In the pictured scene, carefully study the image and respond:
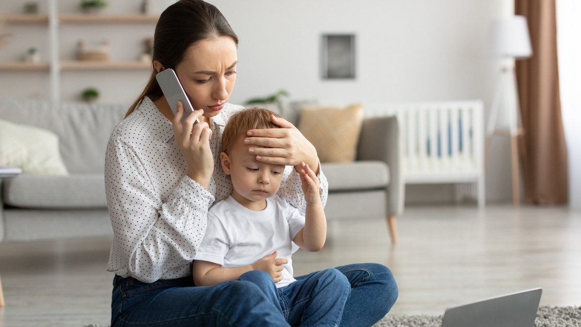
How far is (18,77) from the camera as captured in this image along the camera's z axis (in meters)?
4.62

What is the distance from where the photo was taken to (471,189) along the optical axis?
15.7ft

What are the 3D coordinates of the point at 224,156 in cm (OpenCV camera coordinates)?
(-14, -1, 112)

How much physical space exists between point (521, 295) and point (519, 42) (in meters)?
3.75

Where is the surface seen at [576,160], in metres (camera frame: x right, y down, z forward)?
(2.28, -0.02, 4.32)

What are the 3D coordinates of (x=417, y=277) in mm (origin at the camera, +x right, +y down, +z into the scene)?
(504, 455, 2152)

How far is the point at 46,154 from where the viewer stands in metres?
2.61

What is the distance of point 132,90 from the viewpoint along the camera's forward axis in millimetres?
4742

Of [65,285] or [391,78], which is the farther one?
[391,78]

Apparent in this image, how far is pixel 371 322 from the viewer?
1132 millimetres

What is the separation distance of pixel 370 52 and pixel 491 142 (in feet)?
4.54

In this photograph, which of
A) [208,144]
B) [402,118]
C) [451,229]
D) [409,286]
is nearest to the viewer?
[208,144]

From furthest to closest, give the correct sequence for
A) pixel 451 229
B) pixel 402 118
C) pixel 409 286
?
pixel 402 118 > pixel 451 229 > pixel 409 286

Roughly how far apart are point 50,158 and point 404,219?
235cm

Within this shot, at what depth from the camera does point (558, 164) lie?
4406 mm

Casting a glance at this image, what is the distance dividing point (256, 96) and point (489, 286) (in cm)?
310

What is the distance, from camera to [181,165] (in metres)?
1.10

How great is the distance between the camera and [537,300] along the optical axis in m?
1.11

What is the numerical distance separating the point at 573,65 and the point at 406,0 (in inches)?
58.3

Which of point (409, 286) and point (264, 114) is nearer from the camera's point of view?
point (264, 114)

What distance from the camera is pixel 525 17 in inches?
182

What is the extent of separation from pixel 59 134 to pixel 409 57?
312 centimetres

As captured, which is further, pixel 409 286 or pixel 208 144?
pixel 409 286
